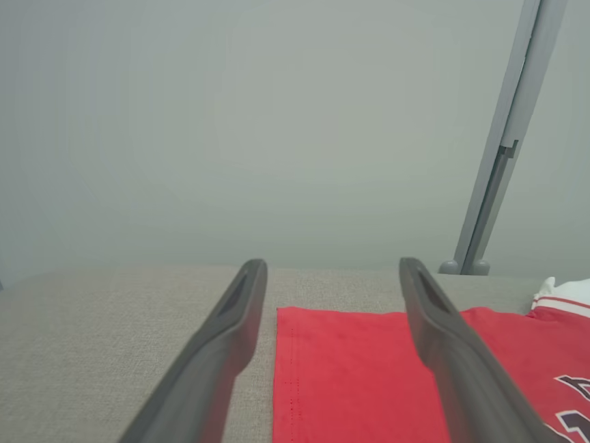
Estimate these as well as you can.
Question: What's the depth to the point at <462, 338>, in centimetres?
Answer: Its depth is about 7.1 cm.

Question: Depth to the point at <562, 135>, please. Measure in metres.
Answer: Its depth is about 0.578 m.

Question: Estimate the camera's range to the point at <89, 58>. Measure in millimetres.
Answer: Roughly 537 mm from the viewpoint.

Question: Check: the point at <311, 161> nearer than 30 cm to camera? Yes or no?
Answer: No

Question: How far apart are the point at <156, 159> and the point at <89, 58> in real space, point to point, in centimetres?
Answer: My estimate is 17.2 cm.

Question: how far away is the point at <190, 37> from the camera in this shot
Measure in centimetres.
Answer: The camera is 52.6 cm from the point at <190, 37>.

